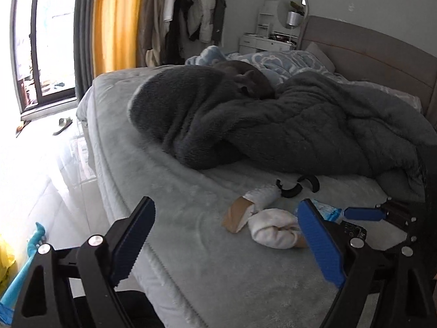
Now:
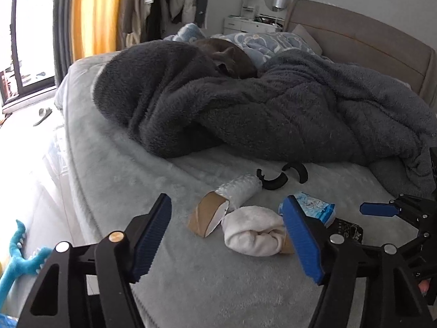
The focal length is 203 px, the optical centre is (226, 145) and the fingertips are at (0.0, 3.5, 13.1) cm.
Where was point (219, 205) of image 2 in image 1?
[247, 208]
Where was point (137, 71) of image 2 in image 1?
[173, 93]
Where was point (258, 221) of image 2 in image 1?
[278, 219]
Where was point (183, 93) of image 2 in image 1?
[216, 114]
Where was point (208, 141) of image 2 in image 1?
[233, 155]
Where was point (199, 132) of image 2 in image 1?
[225, 148]
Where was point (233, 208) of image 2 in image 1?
[258, 211]
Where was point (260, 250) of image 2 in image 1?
[280, 243]
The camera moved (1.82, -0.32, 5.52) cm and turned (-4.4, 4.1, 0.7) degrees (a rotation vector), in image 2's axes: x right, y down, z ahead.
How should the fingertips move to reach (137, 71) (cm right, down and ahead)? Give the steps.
Same point in image 1: (173, 93)
Lens distortion: too large to triangulate
Depth: about 29.1 cm
Right of the camera: about -14.3 cm
Down from the camera: about -11.9 cm
From the fingertips = (right, down, depth) - fingertips = (-14.3, -11.9, 29.1) - (0.0, 3.5, 13.1) = (-14.3, -15.4, 16.0) cm
If I closed now, would that point be between the fingertips? no
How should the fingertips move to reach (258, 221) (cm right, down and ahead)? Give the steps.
Same point in image 1: (278, 219)
Lens distortion: too large to triangulate
Depth: about 19.4 cm
Right of the camera: about 3.3 cm
Down from the camera: about 7.8 cm
From the fingertips = (right, down, depth) - fingertips = (3.3, 7.8, 19.4) - (0.0, 3.5, 13.1) = (3.3, 4.3, 6.3) cm
If I closed now, would that point be between the fingertips? no
